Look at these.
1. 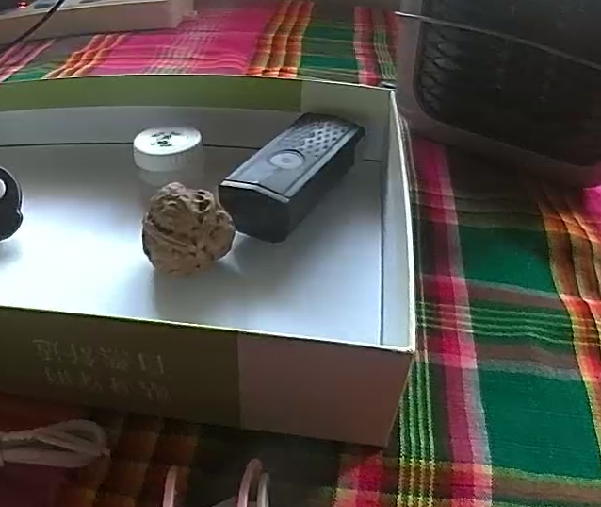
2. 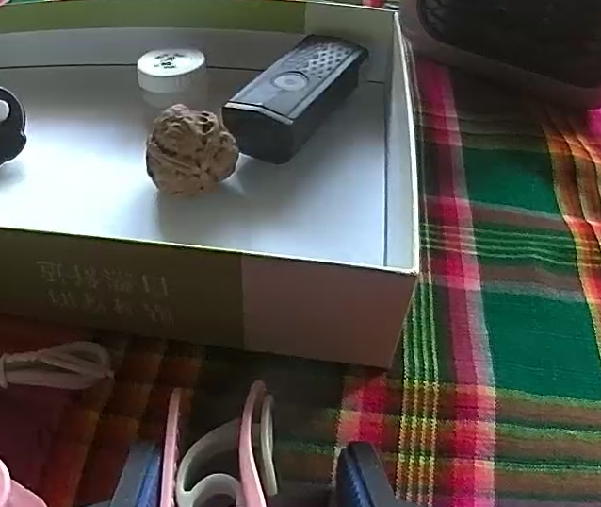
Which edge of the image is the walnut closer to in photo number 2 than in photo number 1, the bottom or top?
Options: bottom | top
top

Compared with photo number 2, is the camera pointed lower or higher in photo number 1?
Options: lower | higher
higher

